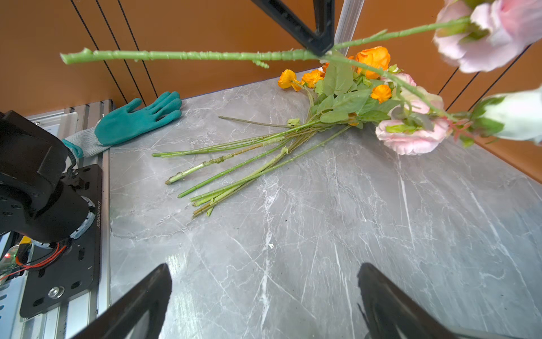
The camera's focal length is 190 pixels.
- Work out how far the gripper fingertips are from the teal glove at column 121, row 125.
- 446 millimetres in a straight line.
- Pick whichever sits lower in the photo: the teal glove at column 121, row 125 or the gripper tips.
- The gripper tips are lower in the photo.
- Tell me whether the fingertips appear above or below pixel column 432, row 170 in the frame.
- In the frame, the fingertips are below pixel column 432, row 170.
